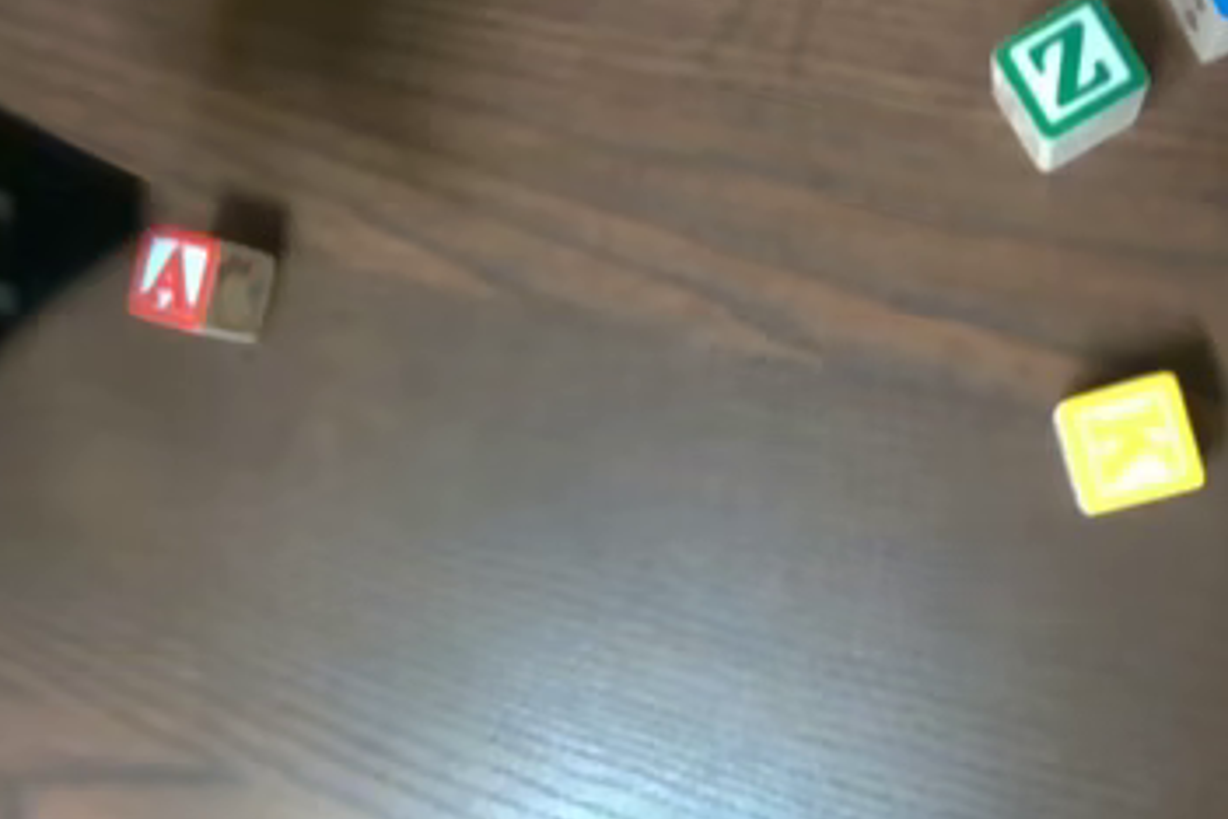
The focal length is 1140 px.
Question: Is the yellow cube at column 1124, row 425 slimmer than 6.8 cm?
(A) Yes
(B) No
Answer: A

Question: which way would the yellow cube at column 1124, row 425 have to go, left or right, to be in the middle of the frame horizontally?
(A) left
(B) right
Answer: A

